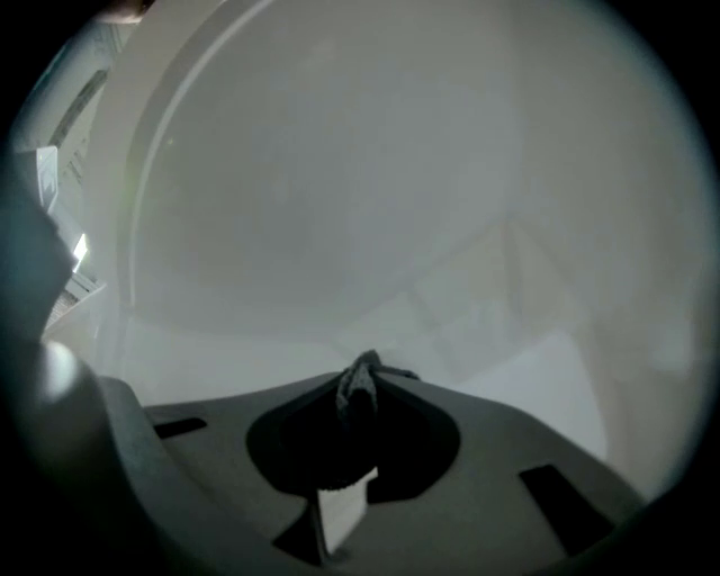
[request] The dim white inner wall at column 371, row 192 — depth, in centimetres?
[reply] 12 cm
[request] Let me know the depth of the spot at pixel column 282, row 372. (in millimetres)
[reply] 181 mm
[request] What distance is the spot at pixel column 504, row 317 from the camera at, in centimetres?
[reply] 9 cm
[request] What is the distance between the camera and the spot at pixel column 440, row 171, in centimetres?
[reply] 12 cm
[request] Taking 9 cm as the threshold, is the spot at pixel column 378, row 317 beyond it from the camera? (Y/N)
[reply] Y
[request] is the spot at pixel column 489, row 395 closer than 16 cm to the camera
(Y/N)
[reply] Y
